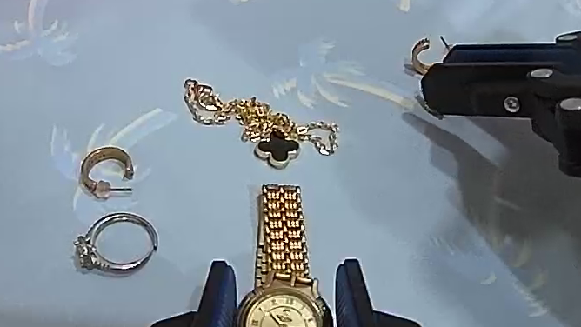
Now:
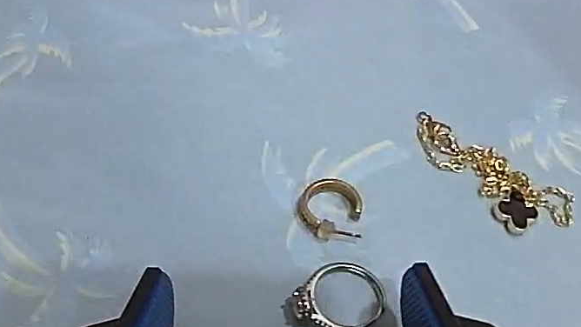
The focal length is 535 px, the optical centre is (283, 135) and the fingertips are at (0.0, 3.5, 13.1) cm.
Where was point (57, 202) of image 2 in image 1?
out of view
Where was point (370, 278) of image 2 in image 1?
[143, 223]
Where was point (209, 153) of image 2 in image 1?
[9, 145]
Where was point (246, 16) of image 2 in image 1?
[40, 28]
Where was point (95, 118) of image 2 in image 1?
out of view
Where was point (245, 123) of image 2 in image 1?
[37, 115]
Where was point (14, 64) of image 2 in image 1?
out of view
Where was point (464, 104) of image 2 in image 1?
[228, 65]
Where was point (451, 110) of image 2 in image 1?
[214, 73]
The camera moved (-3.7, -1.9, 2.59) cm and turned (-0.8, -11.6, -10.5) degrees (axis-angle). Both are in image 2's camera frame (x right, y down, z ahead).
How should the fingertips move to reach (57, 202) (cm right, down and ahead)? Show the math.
Match in image 1: out of view, so can't triangulate
Estimated depth ≈ 14.7 cm
Right of the camera ≈ -6.6 cm
Down from the camera ≈ 2.0 cm
Offset = (right, down, depth) − fingertips = (-6.6, 2.0, 14.7) − (0.0, 3.5, 13.1) = (-6.6, -1.5, 1.6) cm
Would closing now pinch that exact spot? no
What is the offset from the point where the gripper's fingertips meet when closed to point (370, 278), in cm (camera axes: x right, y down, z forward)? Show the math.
Match in image 1: (143, 223)
Lens distortion: small
Without the rotation = (143, 223) rotated by (0.8, 11.6, 10.5) degrees = (242, 196)
Shift in x = 242 − 370 = -128 px
Pixels from centre = 242 − 283 = -41 px
Depth = (focal length × move right − pixels from centre × move ahead) ÷ shift = (535 × (-3.7) − (-41) × 2.59) ÷ (-128) = (-1979.5 − (-106.19)) ÷ (-128) = -1873.31 ÷ (-128) = 14.6 cm
Right of the camera ≈ 2.5 cm
Down from the camera ≈ 4.1 cm
Offset = (right, down, depth) − fingertips = (2.5, 4.1, 14.6) − (0.0, 3.5, 13.1) = (2.5, 0.6, 1.5) cm
Would closing now pinch that exact spot? maybe
